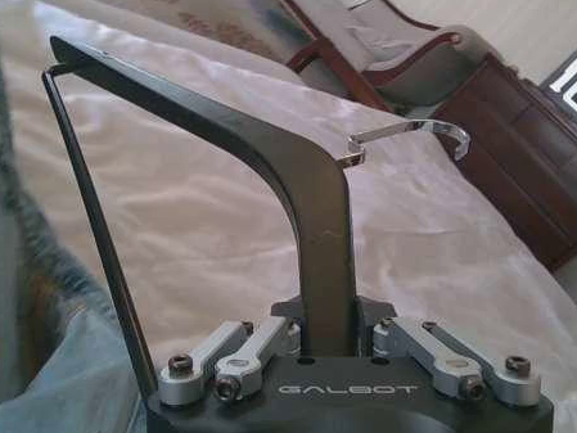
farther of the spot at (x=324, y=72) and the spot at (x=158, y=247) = The spot at (x=324, y=72).
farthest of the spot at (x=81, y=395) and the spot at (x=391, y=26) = The spot at (x=391, y=26).
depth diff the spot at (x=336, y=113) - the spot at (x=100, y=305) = 0.759 metres.
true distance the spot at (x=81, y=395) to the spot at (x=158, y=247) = 0.248 metres.
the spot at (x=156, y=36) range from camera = 1.250 metres.
